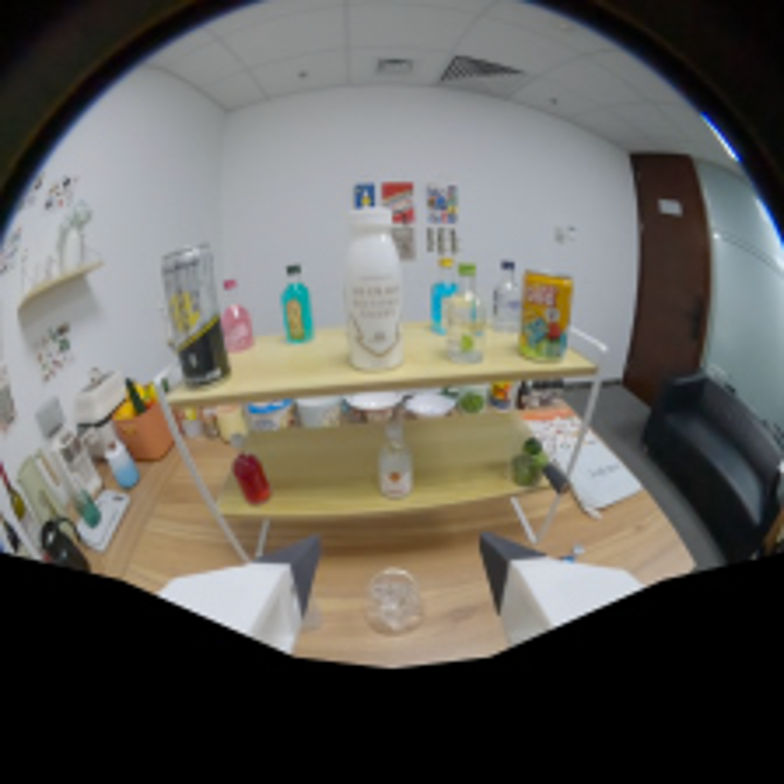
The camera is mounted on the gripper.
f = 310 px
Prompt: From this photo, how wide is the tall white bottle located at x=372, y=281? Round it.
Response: ~5 centimetres

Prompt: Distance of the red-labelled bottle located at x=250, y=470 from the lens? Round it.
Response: ~33 centimetres

